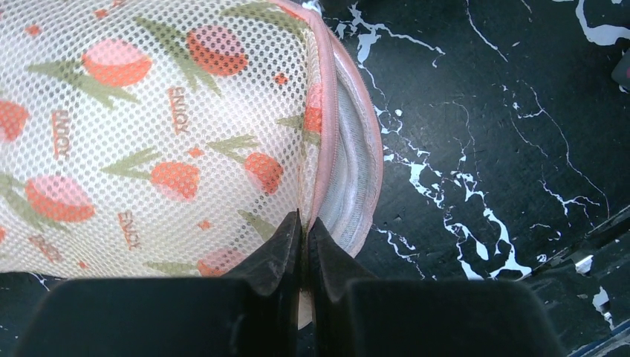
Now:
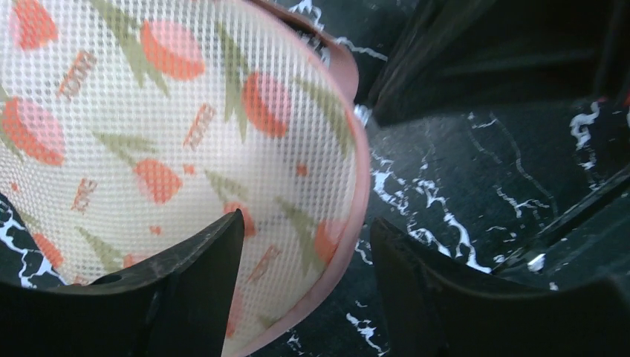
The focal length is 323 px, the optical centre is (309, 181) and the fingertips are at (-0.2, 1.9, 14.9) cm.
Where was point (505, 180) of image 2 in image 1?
[551, 175]
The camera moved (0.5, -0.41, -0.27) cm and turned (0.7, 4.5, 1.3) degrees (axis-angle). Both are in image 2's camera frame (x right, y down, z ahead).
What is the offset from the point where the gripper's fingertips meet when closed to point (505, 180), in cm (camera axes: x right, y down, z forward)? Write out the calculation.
Same point in image 1: (551, 175)
Lens distortion: small
With the camera's turn undone = (551, 175) rotated by (-0.7, -4.5, -1.3) degrees = (513, 174)
Shift in x = 513 - 505 = 8 px, too small to triangulate
Depth ≈ 22.0 cm
Right of the camera ≈ 13.5 cm
Down from the camera ≈ -0.1 cm
From the fingertips = (right, down, depth) - fingertips = (13.5, -0.1, 22.0) - (-0.2, 1.9, 14.9) = (13.7, -2.0, 7.1) cm
Between the fingers? no
